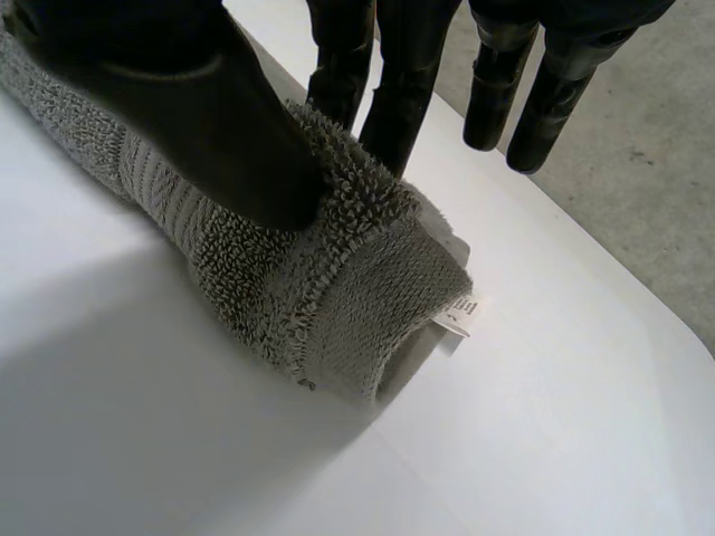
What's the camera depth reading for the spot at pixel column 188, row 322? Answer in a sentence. The image puts the spot at pixel column 188, row 322 at a depth of 13.2 centimetres.
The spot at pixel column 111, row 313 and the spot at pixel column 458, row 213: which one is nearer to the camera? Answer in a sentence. Measured from the camera, the closer of the spot at pixel column 111, row 313 and the spot at pixel column 458, row 213 is the spot at pixel column 111, row 313.
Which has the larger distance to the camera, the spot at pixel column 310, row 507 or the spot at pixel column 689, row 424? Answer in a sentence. Of the spot at pixel column 310, row 507 and the spot at pixel column 689, row 424, the one farther from the camera is the spot at pixel column 689, row 424.
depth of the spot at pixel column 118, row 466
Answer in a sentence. From the lens, the spot at pixel column 118, row 466 is about 10.0 centimetres away.
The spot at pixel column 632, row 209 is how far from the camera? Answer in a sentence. Relative to the camera, the spot at pixel column 632, row 209 sits at a depth of 56.4 centimetres.
